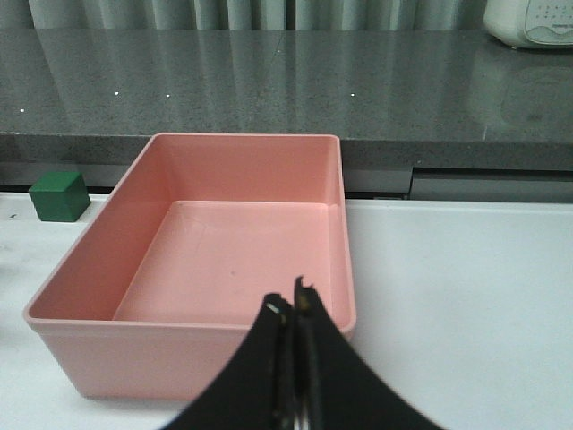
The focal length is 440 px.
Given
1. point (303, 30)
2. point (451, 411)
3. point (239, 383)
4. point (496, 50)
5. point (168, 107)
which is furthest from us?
point (303, 30)

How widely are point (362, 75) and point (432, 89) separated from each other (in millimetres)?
131

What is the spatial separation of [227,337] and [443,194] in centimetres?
42.4

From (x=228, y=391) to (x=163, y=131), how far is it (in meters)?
0.570

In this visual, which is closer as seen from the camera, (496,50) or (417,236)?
(417,236)

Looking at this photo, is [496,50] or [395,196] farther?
[496,50]

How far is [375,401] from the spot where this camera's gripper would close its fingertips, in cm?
5.0

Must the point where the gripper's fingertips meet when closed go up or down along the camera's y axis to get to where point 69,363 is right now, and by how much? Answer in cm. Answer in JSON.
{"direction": "down", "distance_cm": 9.0}

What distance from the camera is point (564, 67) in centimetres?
81.6

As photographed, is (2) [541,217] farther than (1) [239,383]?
Yes

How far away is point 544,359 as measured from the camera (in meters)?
0.399

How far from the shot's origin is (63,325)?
31.2 centimetres

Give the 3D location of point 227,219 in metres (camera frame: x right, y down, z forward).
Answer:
(-0.074, 0.020, 0.581)

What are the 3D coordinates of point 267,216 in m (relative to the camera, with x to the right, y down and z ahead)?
(-0.022, 0.016, 0.586)

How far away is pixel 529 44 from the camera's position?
0.888 metres

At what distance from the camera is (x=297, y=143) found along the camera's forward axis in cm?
56.1

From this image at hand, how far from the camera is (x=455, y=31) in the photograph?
106.1cm

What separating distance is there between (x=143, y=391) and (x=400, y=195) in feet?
1.389

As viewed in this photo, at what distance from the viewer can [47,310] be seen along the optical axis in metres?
0.341

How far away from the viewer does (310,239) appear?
1.782 feet

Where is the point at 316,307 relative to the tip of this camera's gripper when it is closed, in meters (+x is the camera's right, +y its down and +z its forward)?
(0.005, -0.008, -0.014)

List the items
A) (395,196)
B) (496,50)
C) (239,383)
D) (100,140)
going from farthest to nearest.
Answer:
(496,50)
(395,196)
(100,140)
(239,383)

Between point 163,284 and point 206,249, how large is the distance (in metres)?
0.071

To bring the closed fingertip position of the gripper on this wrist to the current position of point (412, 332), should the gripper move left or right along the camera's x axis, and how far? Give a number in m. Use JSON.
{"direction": "right", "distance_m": 0.121}

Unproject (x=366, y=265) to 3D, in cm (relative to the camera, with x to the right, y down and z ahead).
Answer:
(9.6, 7.0, 50.7)

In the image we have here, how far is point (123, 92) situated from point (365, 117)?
1.317ft

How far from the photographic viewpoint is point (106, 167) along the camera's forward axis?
0.621 meters
